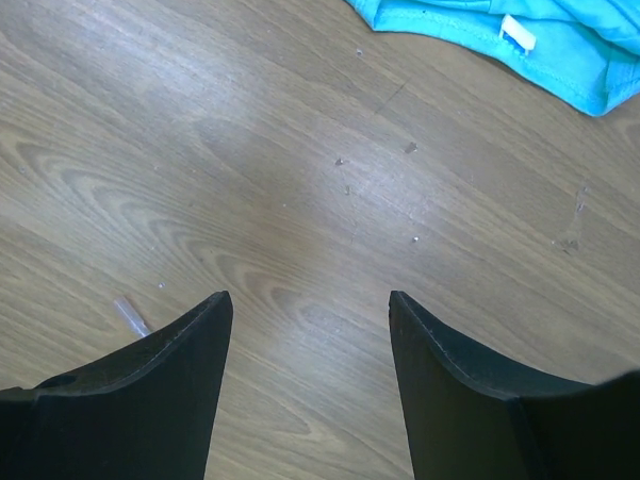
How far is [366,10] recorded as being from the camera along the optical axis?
0.249 m

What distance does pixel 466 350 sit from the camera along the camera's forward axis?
0.089 m

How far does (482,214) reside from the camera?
27.7 centimetres

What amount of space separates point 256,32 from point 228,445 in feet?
0.897

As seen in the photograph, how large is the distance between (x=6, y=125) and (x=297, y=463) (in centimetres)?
29.1

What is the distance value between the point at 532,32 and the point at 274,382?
283mm

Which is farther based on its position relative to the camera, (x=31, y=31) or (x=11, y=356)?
(x=11, y=356)

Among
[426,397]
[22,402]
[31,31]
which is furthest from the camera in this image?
[31,31]

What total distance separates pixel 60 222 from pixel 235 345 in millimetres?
136

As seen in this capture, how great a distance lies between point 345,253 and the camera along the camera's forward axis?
0.904 ft

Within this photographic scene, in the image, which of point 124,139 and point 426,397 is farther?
point 124,139

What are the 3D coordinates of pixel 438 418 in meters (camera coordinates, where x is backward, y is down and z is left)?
(-0.083, 0.036, -0.024)

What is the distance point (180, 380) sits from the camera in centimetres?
9.7

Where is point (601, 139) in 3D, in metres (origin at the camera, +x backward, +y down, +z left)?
(-0.274, -0.067, -0.187)

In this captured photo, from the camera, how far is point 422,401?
0.097 m

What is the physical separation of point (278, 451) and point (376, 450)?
70mm

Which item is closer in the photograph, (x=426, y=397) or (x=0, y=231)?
(x=426, y=397)

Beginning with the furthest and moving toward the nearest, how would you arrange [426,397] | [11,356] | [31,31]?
[11,356] → [31,31] → [426,397]

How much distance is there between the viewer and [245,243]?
27.2 centimetres

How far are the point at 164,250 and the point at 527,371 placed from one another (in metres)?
0.239

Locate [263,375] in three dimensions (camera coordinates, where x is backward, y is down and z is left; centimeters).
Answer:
(-28.4, 9.2, 3.8)

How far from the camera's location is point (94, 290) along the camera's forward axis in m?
0.271

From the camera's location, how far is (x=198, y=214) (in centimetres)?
26.8
